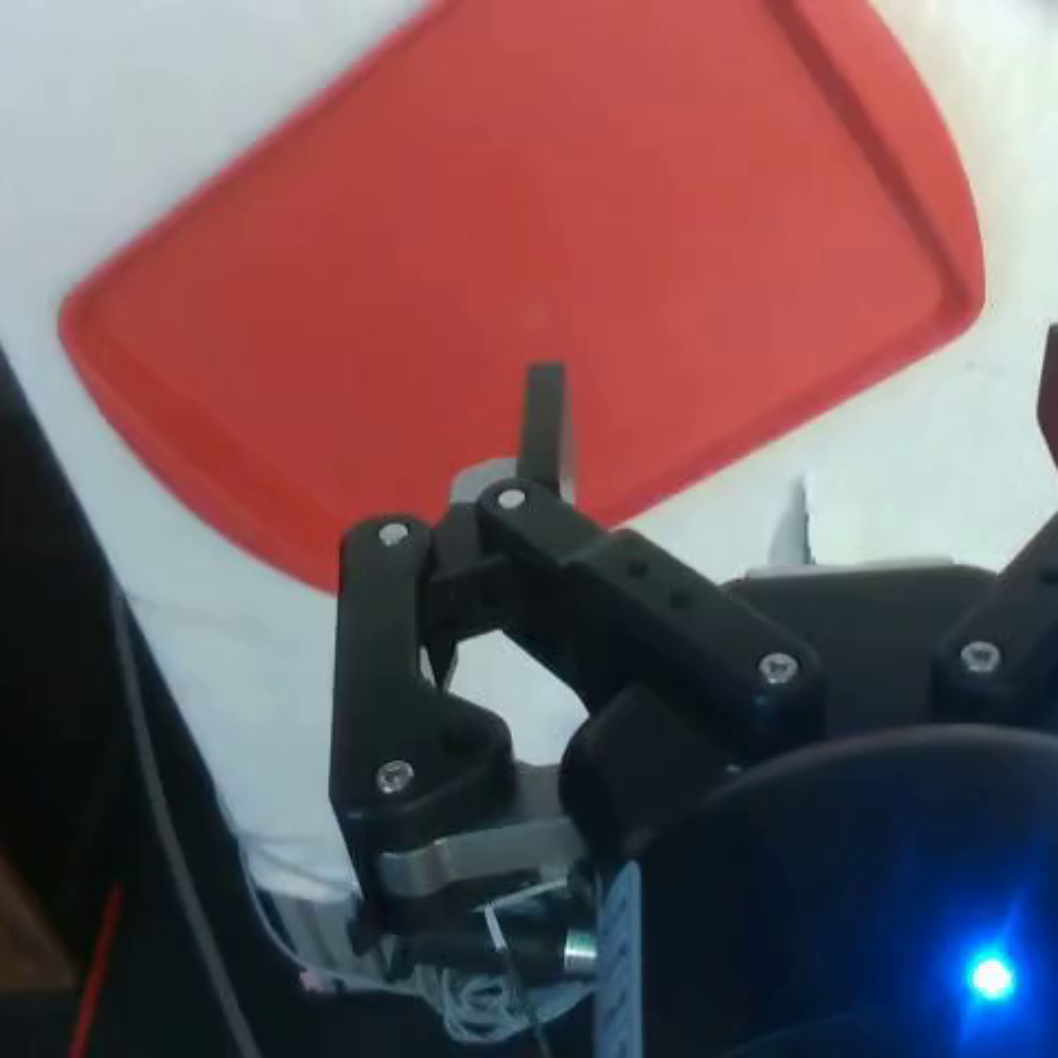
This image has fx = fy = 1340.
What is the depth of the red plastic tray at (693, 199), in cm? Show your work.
Actual size ≈ 37.9 cm
Edges: (153, 468), (904, 59)
Size in pixels = sqrt((904 - 153)^2 + (468 - 59)^2) = 855 px
Distance from the camera = focal length * actual size / size in pixels = 1340 * 37.9 / 855 = 59.4 cm
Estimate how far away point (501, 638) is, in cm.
77.4
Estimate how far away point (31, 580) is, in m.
1.678
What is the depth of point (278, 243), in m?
0.585
